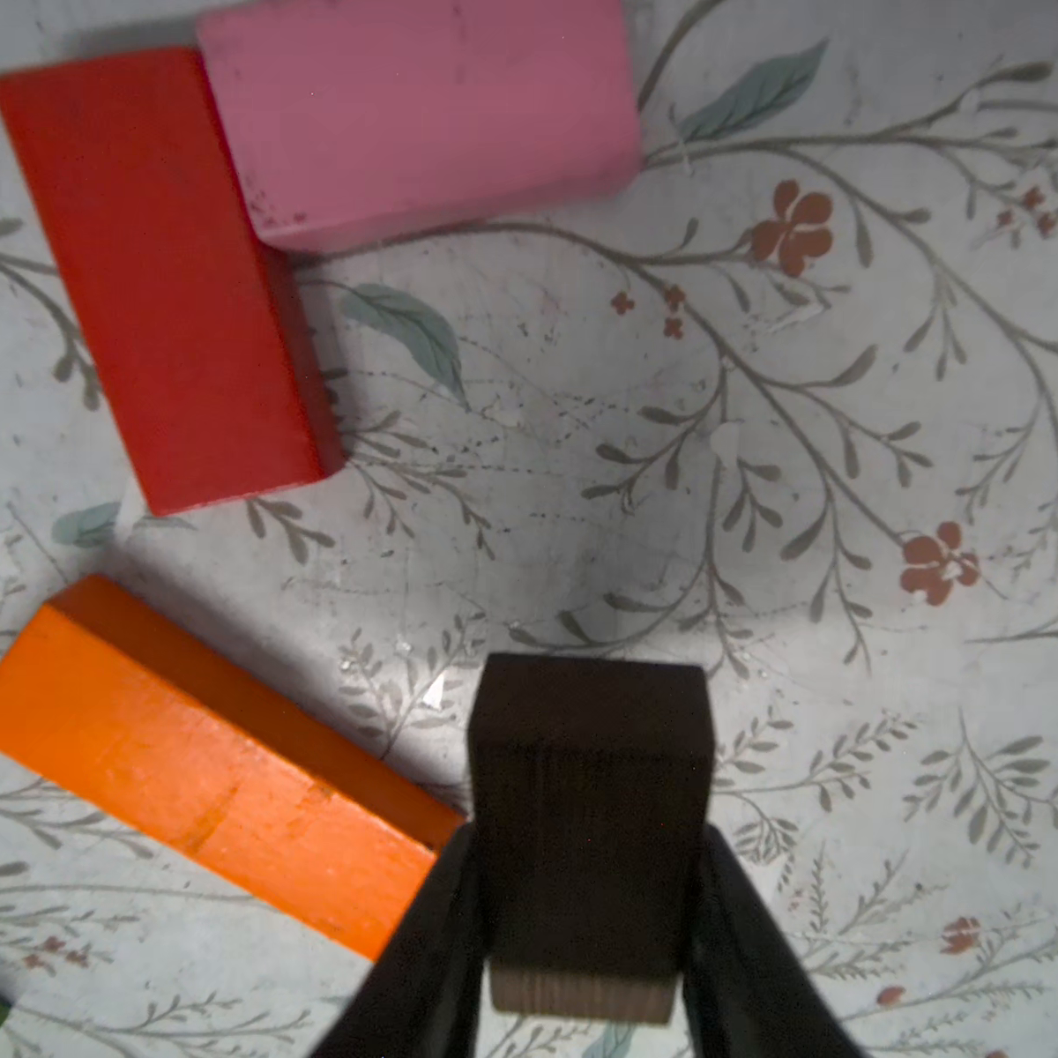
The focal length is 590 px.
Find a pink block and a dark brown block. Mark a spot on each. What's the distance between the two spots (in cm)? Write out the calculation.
Pink block: pixel (404, 115), depth ≈ 8.8 cm
Dark brown block: pixel (586, 736), depth ≈ 6.8 cm
Difference in the image plane ≈ 8.3 cm
Depth difference = 8.8 - 6.8 = 2.0 cm
Total distance = √(difference in the image plane² + depth difference²) = √(8.3² + 2.0²) = 8.5 cm
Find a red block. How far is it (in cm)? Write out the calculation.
Pixel: (187, 306)
Opposite edges: (75, 309), (257, 241)
Size in the image = √((257 - 75)² + (309 - 241)²) = 194 px
True size ≈ 2.9 cm
Distance from the camera = focal length × true size / size in the image = 590 × 2.9 / 194 = 8.8 cm
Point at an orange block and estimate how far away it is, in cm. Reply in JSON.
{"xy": [110, 703], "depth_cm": 10.6}
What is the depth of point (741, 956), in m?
0.066
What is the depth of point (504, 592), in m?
0.123
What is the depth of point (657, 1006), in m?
0.086
